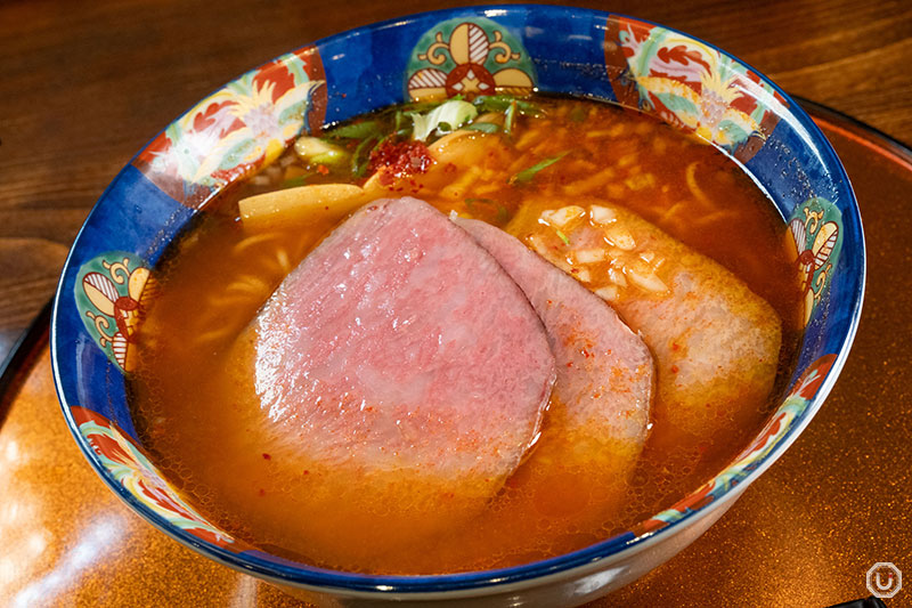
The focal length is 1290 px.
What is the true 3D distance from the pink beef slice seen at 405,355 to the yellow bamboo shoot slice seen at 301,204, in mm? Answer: 78 millimeters
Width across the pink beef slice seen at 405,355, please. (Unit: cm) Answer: 7.5 centimeters
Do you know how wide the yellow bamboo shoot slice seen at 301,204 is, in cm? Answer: 1.0 centimeters
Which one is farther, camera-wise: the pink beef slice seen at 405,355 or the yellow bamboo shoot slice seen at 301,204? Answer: The yellow bamboo shoot slice
